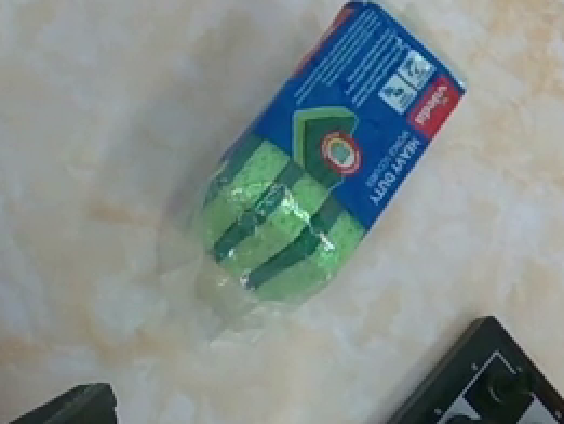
**Range to the spot at pixel (124,321) in centimeters? Tell me briefly.**
Depth: 37 centimeters.

**Would you say the spot at pixel (89,312) lies more than 80 centimeters from where the camera is? Write 1 for yes and 0 for no.**
0

**Out of the spot at pixel (534,187) and the spot at pixel (236,303), which is closer in? Answer in a sentence.**
I'd say the spot at pixel (236,303).

